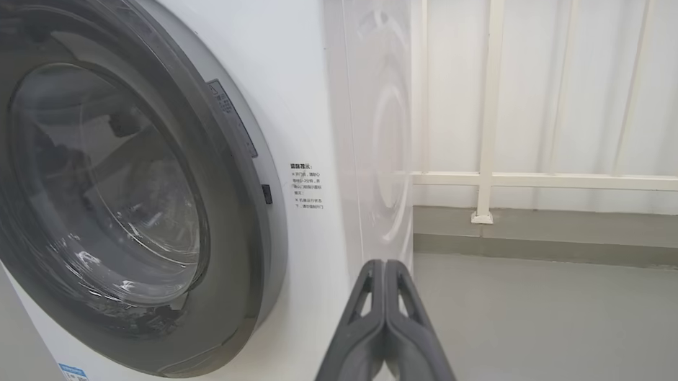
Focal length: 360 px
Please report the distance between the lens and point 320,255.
36.6 cm
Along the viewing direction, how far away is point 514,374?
63.0 cm
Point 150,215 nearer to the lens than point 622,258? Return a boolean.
True
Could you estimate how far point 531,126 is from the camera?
99.7 cm
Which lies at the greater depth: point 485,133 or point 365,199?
Point 485,133
